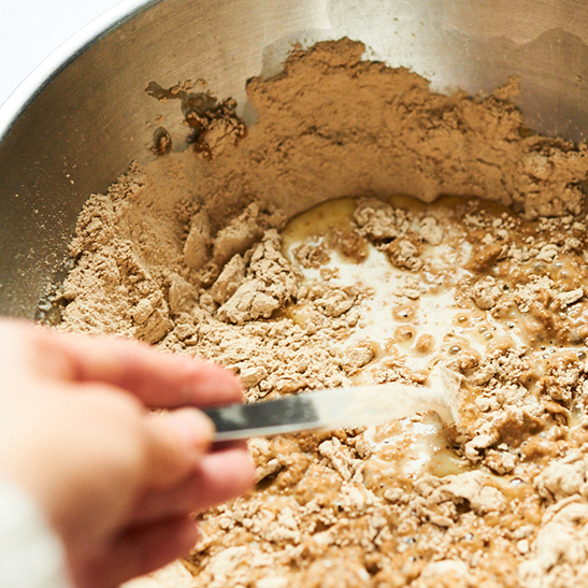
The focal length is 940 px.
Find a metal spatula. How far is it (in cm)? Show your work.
Pixel: (327, 409)
Endpoints: (215, 421), (445, 396)
Size in pixels = sqrt((445 - 215)**2 + (421 - 396)**2) = 231 px
Real size ~ 9.5 cm
Distance from the camera = focal length * real size / size in pixels = 940 * 9.5 / 231 = 38.7 cm
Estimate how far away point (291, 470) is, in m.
0.428
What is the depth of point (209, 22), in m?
0.501
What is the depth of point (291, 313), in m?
0.502
